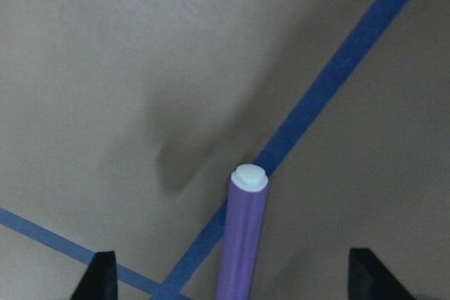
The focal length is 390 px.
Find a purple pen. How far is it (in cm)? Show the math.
Position in the image: (246, 198)
Edge pixels: (223, 240), (257, 244)
Size in pixels = sqrt((257 - 223)^2 + (244 - 240)^2) = 34 px
Actual size ≈ 1.5 cm
Distance from the camera = focal length * actual size / size in pixels = 390 * 1.5 / 34 = 17.2 cm
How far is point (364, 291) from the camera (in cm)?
12.3
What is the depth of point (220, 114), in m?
0.16
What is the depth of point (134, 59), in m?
0.16
